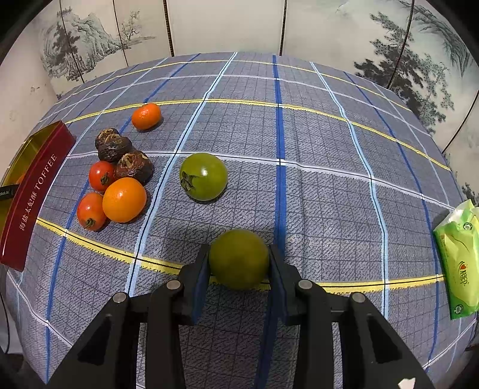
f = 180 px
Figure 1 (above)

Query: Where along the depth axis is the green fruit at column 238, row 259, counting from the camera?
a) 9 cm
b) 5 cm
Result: a)
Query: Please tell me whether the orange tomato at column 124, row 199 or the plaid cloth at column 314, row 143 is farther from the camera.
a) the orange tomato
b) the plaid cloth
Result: b)
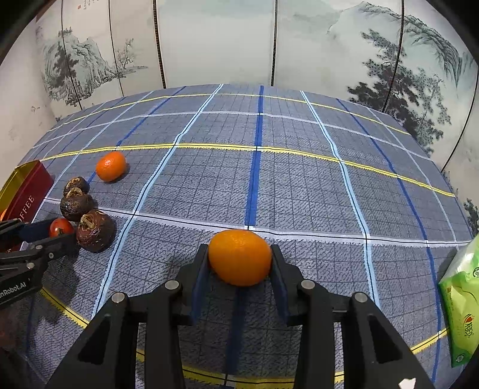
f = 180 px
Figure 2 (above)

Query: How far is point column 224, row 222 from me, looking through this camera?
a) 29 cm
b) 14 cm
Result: b)
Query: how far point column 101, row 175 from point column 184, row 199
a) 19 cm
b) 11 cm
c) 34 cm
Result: b)
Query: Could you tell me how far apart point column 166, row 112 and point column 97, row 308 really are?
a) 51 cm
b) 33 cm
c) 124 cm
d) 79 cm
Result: b)
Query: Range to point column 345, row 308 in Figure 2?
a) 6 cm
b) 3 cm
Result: a)
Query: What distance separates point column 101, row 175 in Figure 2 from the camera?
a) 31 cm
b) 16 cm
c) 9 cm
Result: b)
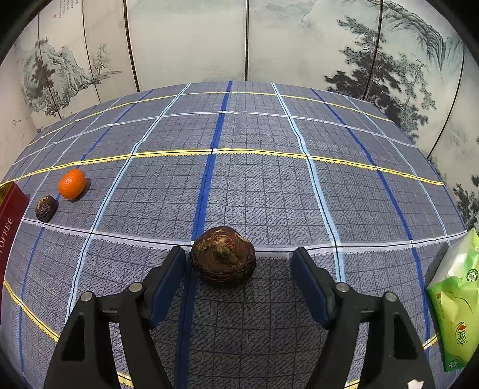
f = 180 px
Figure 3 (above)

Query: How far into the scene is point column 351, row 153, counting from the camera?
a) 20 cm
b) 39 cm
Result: a)
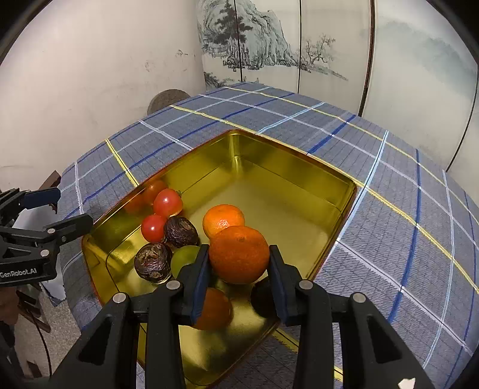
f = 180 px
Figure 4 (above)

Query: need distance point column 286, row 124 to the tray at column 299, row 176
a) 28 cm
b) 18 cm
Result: b)
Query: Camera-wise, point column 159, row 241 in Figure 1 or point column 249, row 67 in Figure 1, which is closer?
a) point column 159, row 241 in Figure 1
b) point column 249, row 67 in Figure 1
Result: a)
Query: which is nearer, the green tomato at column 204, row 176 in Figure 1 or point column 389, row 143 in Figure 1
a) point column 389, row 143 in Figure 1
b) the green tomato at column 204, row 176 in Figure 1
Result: b)
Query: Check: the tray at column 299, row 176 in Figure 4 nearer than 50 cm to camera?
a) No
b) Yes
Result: b)
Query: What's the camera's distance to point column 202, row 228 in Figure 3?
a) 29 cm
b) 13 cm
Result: b)
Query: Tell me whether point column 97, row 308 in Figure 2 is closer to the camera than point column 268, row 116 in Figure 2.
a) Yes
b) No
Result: a)
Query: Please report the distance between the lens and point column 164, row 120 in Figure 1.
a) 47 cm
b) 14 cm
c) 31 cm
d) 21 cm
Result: d)
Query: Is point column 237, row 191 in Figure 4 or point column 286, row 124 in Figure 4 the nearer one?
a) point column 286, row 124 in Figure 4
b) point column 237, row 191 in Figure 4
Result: b)
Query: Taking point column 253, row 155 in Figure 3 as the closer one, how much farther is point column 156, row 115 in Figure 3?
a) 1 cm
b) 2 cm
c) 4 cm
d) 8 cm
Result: d)
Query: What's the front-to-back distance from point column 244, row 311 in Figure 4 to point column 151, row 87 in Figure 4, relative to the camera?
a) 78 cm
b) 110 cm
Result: b)
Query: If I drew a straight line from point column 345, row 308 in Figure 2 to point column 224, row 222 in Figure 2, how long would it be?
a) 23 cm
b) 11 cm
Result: b)
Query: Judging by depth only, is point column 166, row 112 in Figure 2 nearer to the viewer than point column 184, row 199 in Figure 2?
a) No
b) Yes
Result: a)
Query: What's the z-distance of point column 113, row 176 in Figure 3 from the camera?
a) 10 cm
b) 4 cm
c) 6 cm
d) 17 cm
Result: d)
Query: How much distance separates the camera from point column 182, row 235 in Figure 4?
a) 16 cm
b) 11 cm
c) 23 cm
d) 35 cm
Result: a)
